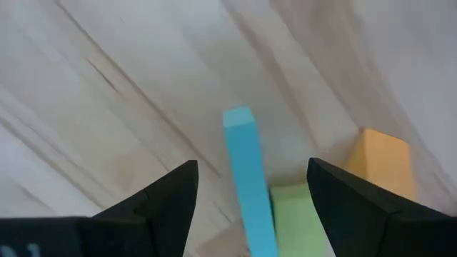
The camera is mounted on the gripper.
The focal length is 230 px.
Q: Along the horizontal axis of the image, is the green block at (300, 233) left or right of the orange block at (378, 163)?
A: left
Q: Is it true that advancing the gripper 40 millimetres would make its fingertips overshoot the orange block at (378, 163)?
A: yes
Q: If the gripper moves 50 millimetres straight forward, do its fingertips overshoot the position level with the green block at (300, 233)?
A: yes
